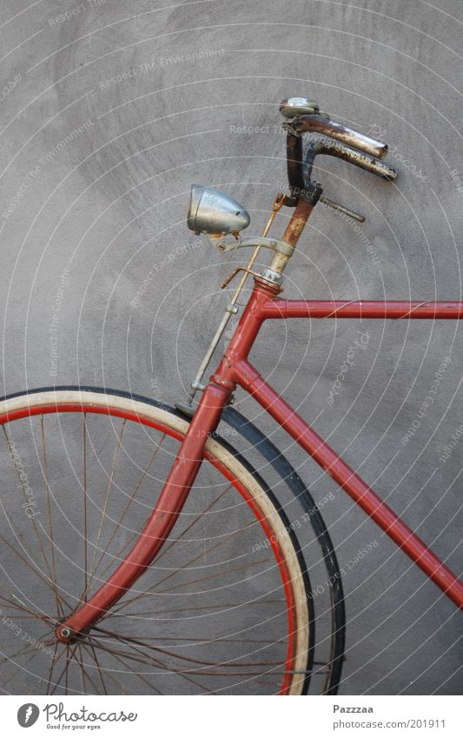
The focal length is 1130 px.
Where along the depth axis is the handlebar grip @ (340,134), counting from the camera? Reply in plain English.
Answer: The handlebar grip @ (340,134) appears at a camera distance of 1.29 m.
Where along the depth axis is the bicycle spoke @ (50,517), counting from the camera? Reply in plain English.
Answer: The bicycle spoke @ (50,517) appears at a camera distance of 1.72 m.
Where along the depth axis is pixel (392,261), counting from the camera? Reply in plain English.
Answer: Pixel (392,261) appears at a camera distance of 1.65 m.
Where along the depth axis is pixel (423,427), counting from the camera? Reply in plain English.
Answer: Pixel (423,427) appears at a camera distance of 1.69 m.
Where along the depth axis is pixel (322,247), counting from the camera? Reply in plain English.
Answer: Pixel (322,247) appears at a camera distance of 1.65 m.
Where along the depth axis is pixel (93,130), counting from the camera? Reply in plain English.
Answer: Pixel (93,130) appears at a camera distance of 1.65 m.
